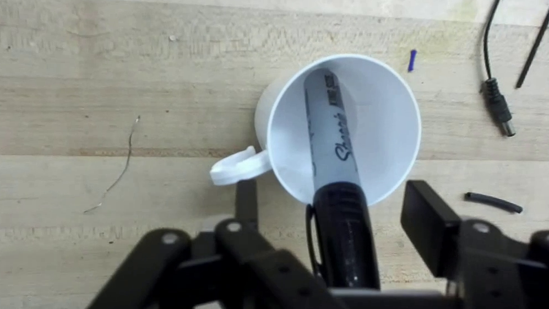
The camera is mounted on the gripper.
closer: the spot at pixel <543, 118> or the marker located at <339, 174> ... the marker located at <339, 174>
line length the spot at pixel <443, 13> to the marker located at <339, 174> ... 6.2 inches
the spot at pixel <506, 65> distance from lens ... 11.2 inches
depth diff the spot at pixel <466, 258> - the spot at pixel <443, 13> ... -6.6 inches
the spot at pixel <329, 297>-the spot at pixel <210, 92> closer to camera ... the spot at pixel <329, 297>
